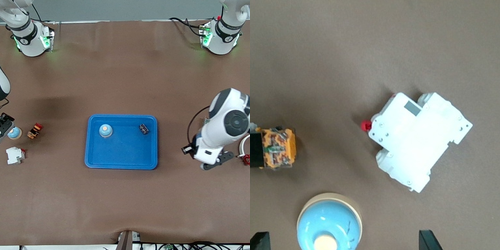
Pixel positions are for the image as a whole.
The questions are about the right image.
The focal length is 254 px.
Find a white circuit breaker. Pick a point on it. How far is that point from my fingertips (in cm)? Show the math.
Where the fingertips would meet: at (344, 235), depth ≈ 16.4 cm
White circuit breaker: at (420, 139), depth ≈ 20.8 cm
Forward = object depth − fingertip depth = 20.8 − 16.4 = 4.4 cm
Right of the fingertips ≈ 5.9 cm
Down from the fingertips ≈ -6.3 cm
Distance = √(forward² + right² + down²) = √(4.4² + 5.9² + (-6.3)²) = 9.7 cm
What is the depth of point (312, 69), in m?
0.233
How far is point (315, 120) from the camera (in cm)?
24.0
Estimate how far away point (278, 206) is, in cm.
25.3
